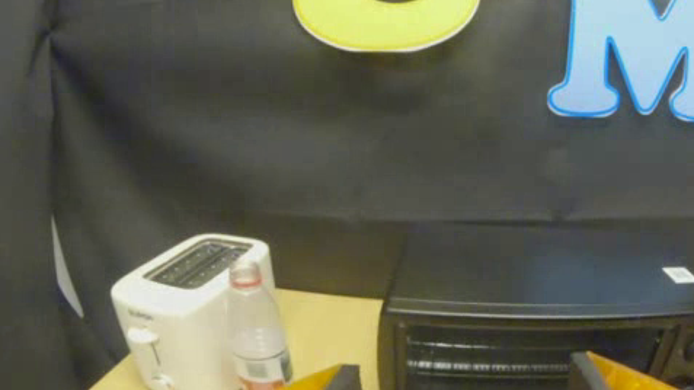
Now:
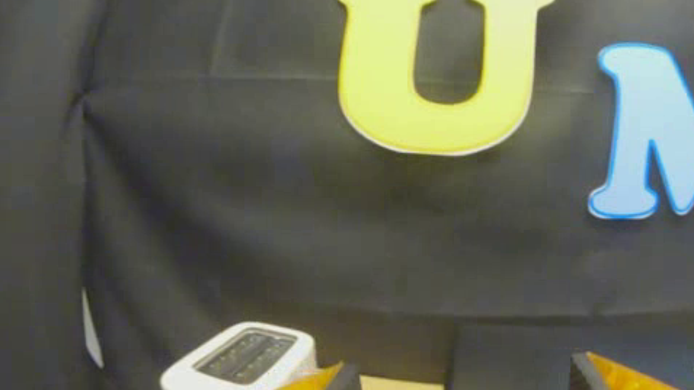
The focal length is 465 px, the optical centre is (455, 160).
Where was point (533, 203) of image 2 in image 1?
[490, 101]
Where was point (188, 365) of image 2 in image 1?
[140, 276]
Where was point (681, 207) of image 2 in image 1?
[644, 106]
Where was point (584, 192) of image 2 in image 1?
[542, 90]
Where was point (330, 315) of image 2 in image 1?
[287, 222]
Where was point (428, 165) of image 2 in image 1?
[383, 65]
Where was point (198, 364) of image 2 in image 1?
[150, 274]
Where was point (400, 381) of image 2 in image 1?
[358, 298]
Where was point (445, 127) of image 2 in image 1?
[397, 24]
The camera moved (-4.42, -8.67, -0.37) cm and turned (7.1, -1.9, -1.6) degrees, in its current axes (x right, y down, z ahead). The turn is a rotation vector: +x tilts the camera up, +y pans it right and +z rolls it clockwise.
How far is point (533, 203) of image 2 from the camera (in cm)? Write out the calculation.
Match in image 1: (490, 101)
Lens distortion: too large to triangulate
Estimated depth ≈ 70.8 cm
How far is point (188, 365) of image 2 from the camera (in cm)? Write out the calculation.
Match in image 1: (140, 276)
Lens distortion: too large to triangulate
Estimated depth ≈ 44.2 cm
